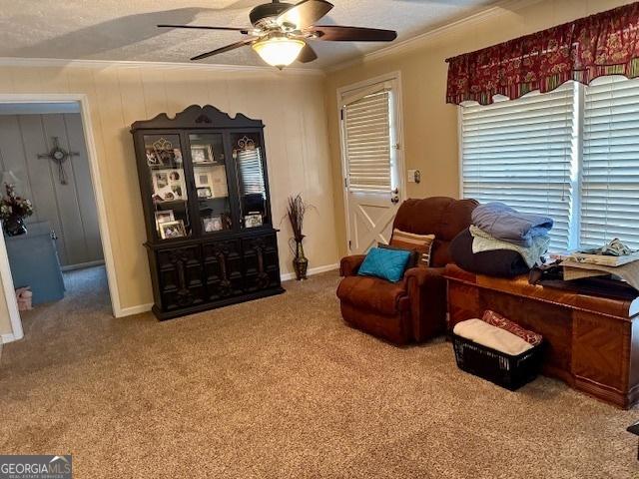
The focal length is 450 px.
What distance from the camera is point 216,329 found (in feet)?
12.8

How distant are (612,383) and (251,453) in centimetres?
193

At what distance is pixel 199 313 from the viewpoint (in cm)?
436

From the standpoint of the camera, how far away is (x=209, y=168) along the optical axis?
4566mm

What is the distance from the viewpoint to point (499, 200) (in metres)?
3.63

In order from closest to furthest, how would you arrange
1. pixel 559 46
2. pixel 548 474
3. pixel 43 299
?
pixel 548 474, pixel 559 46, pixel 43 299

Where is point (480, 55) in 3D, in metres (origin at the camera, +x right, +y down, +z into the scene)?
(1.24, -1.42, 3.44)

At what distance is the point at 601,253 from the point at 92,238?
22.8 ft

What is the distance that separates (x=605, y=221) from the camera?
295cm

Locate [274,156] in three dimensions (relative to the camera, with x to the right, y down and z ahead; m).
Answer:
(-0.52, -0.96, 5.16)

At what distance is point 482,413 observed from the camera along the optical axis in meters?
2.40

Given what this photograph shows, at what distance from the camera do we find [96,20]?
3.02 metres

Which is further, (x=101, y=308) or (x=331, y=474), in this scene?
(x=101, y=308)

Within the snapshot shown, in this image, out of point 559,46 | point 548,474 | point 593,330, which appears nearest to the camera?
point 548,474

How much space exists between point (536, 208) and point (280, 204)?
2848 millimetres

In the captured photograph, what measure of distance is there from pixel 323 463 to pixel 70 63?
397cm

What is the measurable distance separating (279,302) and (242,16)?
2615mm

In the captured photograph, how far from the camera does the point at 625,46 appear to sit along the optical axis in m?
2.57

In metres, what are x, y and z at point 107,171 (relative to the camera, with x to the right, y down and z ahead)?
(-2.04, -0.66, 4.29)

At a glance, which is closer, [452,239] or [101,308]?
[452,239]

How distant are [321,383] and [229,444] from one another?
74 centimetres

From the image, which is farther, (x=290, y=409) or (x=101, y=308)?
(x=101, y=308)

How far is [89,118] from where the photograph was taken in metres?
4.16
